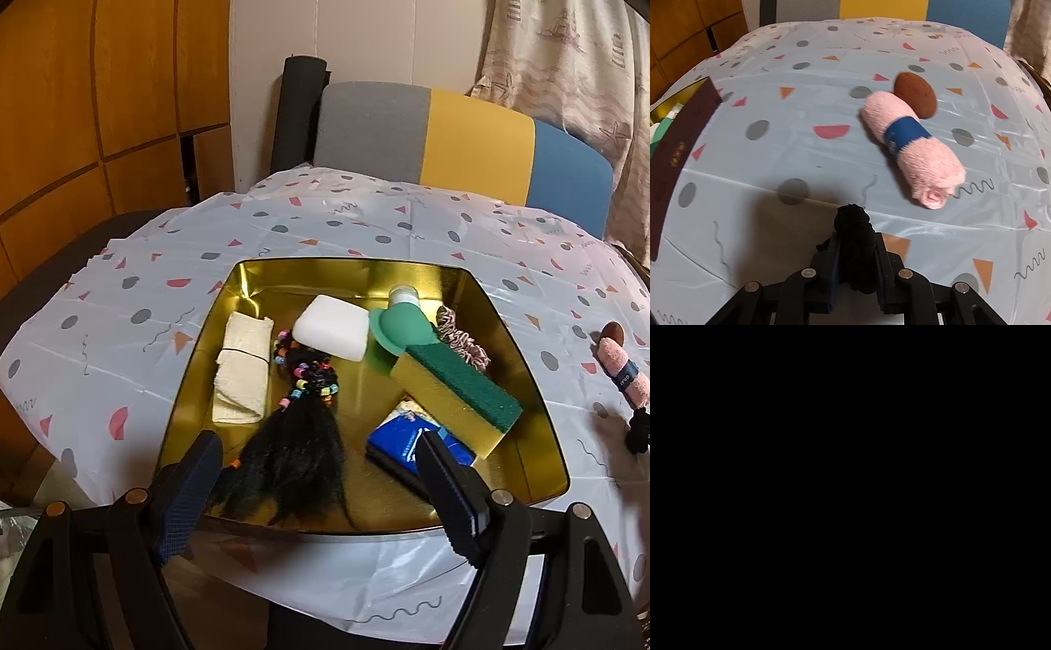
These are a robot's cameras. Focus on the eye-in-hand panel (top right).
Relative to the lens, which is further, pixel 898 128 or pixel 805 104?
pixel 805 104

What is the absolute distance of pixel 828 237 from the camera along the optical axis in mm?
131

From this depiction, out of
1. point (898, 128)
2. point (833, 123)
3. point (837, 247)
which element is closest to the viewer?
point (837, 247)

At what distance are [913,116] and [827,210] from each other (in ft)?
0.371

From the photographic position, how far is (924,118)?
20.8cm

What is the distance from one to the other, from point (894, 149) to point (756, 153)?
0.137m

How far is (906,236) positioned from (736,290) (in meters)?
0.143

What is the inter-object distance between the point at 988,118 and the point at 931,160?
18.0cm

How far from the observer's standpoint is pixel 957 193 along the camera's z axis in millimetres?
152

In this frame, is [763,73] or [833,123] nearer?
[833,123]

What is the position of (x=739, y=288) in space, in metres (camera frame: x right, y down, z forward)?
(-0.089, 0.094, 0.101)

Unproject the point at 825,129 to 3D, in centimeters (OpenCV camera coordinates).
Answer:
(-2.6, -3.5, 19.5)

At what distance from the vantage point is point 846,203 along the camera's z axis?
148 mm

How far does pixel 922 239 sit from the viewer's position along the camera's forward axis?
0.421ft

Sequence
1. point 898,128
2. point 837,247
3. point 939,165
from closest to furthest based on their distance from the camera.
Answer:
point 837,247
point 939,165
point 898,128

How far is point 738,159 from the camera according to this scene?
0.572ft

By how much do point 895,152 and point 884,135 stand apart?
0.063 ft

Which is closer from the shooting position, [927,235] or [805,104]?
[927,235]

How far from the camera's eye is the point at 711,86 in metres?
0.219

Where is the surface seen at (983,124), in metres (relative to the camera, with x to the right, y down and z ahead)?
(0.183, -0.061, 0.208)

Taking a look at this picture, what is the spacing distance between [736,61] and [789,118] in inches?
14.23

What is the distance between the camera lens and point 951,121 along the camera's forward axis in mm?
208

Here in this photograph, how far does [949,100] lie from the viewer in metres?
0.236
